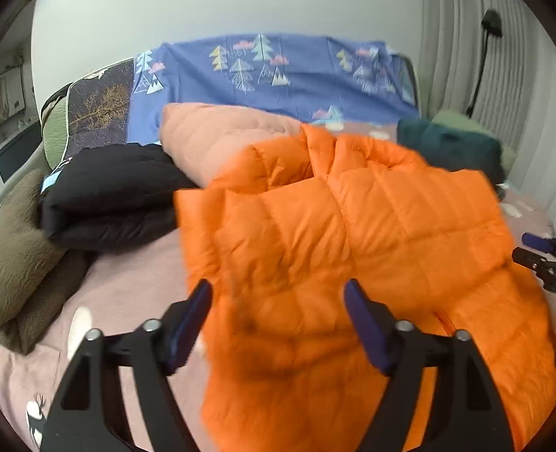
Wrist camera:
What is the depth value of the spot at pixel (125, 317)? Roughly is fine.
Approximately 7 in
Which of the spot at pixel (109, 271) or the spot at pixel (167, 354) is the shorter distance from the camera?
The spot at pixel (167, 354)
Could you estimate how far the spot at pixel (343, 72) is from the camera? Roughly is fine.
Approximately 33 in
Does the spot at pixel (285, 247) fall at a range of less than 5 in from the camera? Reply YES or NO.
NO
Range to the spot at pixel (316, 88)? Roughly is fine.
Approximately 34 in
